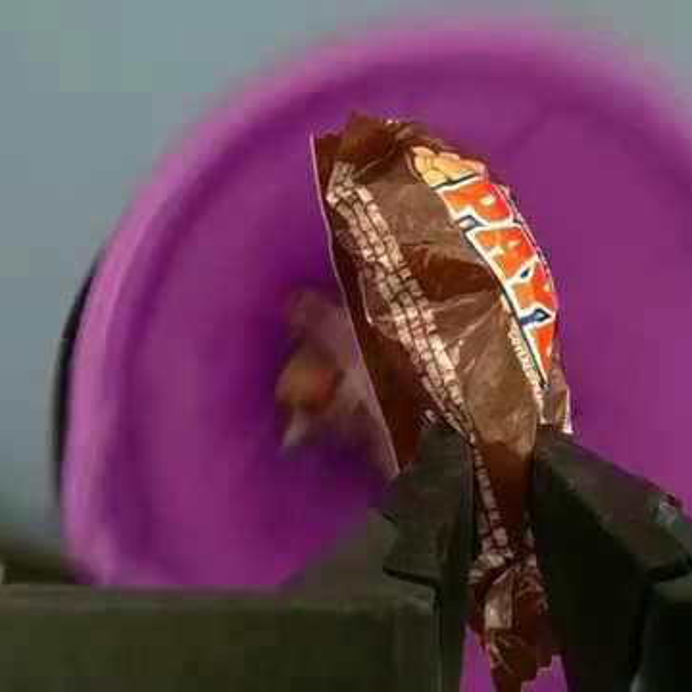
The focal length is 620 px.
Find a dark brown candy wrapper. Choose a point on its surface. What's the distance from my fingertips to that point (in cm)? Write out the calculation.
Where the fingertips would meet: pixel (491, 461), depth: about 11.0 cm
Dark brown candy wrapper: pixel (439, 260), depth: about 10.3 cm
Ahead = object depth - fingertip depth = 10.3 - 11.0 = -0.7 cm
Right of the fingertips: about -0.9 cm
Down from the fingertips: about -3.4 cm
Distance = sqrt(ahead^2 + right^2 + down^2) = sqrt((-0.7)^2 + (-0.9)^2 + (-3.4)^2) = 3.6 cm
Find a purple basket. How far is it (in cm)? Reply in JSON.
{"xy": [200, 510], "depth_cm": 24.7}
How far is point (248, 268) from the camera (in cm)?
24.4
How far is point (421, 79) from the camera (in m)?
0.254
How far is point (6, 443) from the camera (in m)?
0.228
